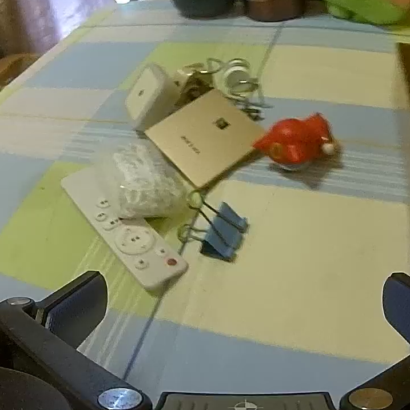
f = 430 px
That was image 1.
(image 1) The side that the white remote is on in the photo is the left.
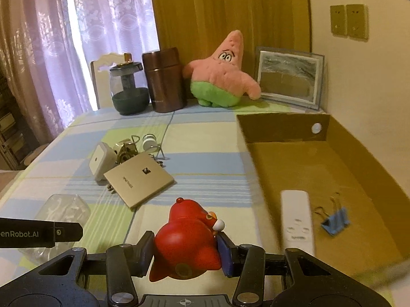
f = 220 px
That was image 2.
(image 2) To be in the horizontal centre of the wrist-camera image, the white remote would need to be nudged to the left.
